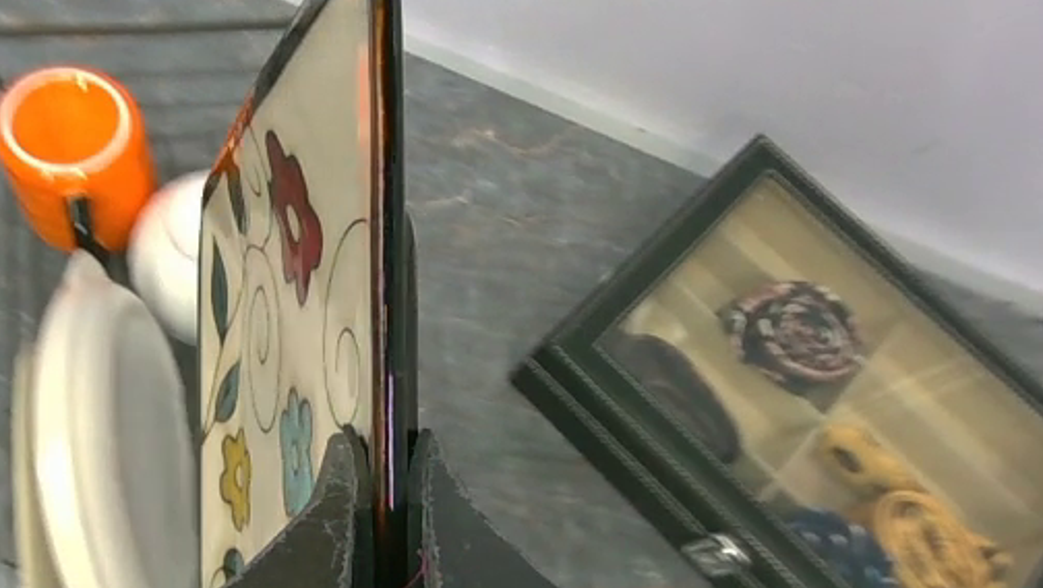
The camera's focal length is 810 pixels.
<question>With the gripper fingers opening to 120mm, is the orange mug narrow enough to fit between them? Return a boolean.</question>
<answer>true</answer>
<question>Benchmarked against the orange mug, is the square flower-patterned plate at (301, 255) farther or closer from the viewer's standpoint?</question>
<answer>closer</answer>
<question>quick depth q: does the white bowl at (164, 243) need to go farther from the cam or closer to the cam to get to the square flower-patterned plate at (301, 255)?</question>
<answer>closer</answer>
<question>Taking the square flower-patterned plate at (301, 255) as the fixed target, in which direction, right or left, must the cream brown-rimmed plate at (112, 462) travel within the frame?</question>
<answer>right</answer>
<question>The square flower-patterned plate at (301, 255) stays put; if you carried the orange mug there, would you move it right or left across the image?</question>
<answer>right</answer>
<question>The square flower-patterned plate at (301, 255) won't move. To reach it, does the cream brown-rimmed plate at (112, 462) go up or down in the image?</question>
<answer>up</answer>
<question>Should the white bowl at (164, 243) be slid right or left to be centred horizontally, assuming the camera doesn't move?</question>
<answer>right</answer>
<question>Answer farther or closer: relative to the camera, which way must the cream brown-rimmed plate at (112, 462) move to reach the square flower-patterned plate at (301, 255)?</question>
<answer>closer</answer>
